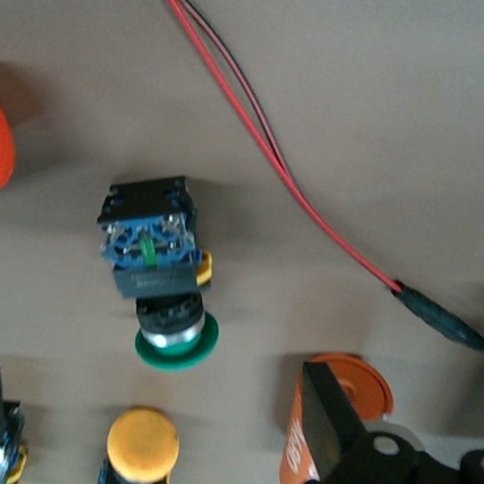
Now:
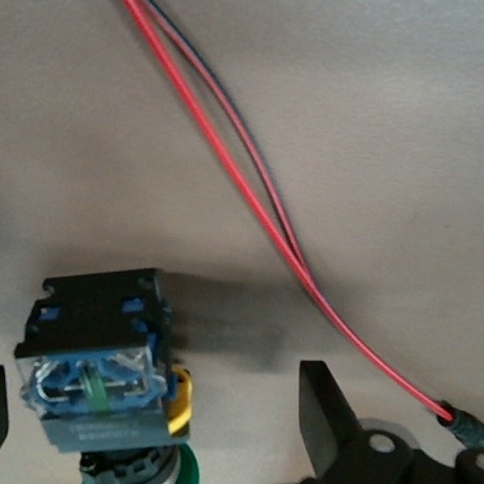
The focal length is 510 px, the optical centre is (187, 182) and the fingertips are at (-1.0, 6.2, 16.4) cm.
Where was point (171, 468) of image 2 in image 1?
[198, 317]
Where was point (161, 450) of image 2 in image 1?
[192, 301]
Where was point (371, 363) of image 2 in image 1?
[338, 245]
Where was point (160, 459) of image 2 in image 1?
[191, 307]
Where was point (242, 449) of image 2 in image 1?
[249, 322]
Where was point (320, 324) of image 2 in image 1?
[300, 215]
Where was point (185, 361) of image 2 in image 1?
[206, 247]
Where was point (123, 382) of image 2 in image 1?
[166, 242]
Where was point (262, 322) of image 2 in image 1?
[260, 215]
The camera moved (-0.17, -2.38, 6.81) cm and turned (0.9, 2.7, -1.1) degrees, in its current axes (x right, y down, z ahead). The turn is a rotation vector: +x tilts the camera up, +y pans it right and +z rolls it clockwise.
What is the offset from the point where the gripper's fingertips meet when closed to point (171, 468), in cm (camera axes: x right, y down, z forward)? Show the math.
In image 1: (198, 317)
Lens distortion: small
Corrected for the turn = (198, 317) rotated by (-0.9, -2.7, 1.1) degrees = (171, 326)
Parallax in y = 326 - 468 = -142 px
Pixels from centre = 326 - 182 = 144 px
Depth = (focal length · move down - pixels from centre · move ahead) / parallax = (510 · (-2.38) - 144 · 6.81) / (-142) = (-1213.8 - 980.64) / (-142) = -2194.44 / (-142) = 15.5 cm
Right of the camera = (x - centre x) · depth / focal length = (171 - 187) · 15.5 / 510 = -0.5 cm
Down from the camera = (y - centre y) · depth / focal length = (468 - 182) · 15.5 / 510 = 8.7 cm
From the fingertips = (right, down, depth) - fingertips = (-0.5, 8.7, 15.5) - (-1.0, 6.2, 16.4) = (0.5, 2.5, -0.9) cm
Between the fingers? no
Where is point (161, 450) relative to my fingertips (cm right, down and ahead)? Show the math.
In image 1: (192, 301)
Lens distortion: small
Corrected for the turn = (192, 301) rotated by (-0.9, -2.7, 1.1) degrees = (166, 309)
Parallax in y = 309 - 450 = -141 px
Pixels from centre = 309 - 182 = 127 px
Depth = (focal length · move down - pixels from centre · move ahead) / parallax = (510 · (-2.38) - 127 · 6.81) / (-141) = (-1213.8 - 864.87) / (-141) = -2078.67 / (-141) = 14.7 cm
Right of the camera = (x - centre x) · depth / focal length = (161 - 187) · 14.7 / 510 = -0.7 cm
Down from the camera = (y - centre y) · depth / focal length = (450 - 182) · 14.7 / 510 = 7.7 cm
From the fingertips = (right, down, depth) - fingertips = (-0.7, 7.7, 14.7) - (-1.0, 6.2, 16.4) = (0.3, 1.5, -1.7) cm
Between the fingers? maybe
